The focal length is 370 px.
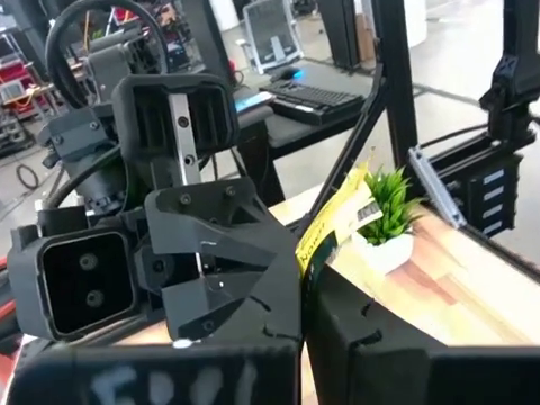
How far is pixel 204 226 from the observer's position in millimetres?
155

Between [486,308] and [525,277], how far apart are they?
2.95 inches

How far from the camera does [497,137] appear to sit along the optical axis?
0.713 metres

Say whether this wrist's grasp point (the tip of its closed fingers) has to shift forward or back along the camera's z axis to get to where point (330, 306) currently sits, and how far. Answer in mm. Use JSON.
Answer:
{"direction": "back", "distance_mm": 34}

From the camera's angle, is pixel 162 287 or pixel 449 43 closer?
pixel 162 287

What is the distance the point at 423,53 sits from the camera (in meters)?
3.954

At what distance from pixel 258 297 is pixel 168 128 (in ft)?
0.458

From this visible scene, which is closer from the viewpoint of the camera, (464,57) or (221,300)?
(221,300)

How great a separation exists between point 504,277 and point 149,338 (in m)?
0.532

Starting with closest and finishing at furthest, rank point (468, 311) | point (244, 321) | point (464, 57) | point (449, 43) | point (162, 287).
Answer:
1. point (244, 321)
2. point (162, 287)
3. point (468, 311)
4. point (464, 57)
5. point (449, 43)

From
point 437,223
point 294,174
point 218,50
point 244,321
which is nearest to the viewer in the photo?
point 244,321

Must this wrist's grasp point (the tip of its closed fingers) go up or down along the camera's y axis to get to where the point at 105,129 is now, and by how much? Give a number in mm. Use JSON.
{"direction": "up", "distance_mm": 66}

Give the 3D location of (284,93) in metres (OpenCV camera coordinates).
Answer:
(0.041, -0.320, 1.078)

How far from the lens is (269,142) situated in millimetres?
932

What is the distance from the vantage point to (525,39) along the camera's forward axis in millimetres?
638

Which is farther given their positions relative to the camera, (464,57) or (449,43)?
(449,43)

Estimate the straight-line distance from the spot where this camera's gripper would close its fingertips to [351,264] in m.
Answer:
0.499

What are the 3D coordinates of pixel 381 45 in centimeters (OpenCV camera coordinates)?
(16.1, -22.6, 52.4)

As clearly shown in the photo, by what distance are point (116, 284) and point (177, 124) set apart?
0.087m

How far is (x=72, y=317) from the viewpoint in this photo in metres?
0.165

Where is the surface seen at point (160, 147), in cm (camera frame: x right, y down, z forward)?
(-5.7, -2.8, 19.0)

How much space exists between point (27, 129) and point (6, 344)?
427.7cm

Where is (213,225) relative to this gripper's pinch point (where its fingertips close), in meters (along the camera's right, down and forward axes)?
(-0.035, -0.010, 0.047)

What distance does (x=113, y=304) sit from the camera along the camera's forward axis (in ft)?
0.589

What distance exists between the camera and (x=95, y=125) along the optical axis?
0.226m

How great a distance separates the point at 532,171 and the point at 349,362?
2.317 m

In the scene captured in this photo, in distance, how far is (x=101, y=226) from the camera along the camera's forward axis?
186 millimetres
